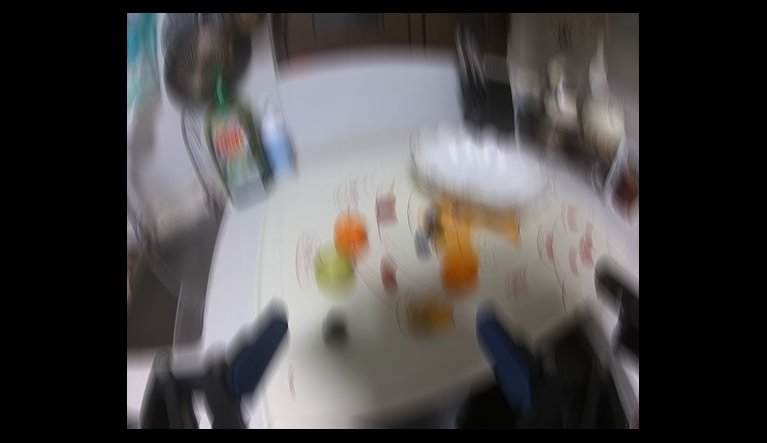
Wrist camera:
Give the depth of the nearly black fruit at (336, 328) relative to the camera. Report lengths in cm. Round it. About 22 centimeters.
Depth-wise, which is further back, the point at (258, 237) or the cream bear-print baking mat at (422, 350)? The point at (258, 237).
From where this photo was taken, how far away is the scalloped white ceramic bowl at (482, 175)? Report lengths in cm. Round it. About 47 centimeters.
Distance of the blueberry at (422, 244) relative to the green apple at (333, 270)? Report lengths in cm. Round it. About 13 centimeters.
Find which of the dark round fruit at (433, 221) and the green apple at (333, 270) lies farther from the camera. The dark round fruit.
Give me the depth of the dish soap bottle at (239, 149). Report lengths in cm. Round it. About 39 centimeters.
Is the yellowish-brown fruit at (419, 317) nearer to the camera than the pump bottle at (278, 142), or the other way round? The yellowish-brown fruit.
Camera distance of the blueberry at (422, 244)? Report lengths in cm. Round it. About 31 centimeters.
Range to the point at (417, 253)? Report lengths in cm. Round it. About 32 centimeters.
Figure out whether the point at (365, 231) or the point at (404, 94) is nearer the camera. The point at (365, 231).
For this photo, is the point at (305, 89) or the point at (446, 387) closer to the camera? The point at (446, 387).
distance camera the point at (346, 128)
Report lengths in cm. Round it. About 58 centimeters.
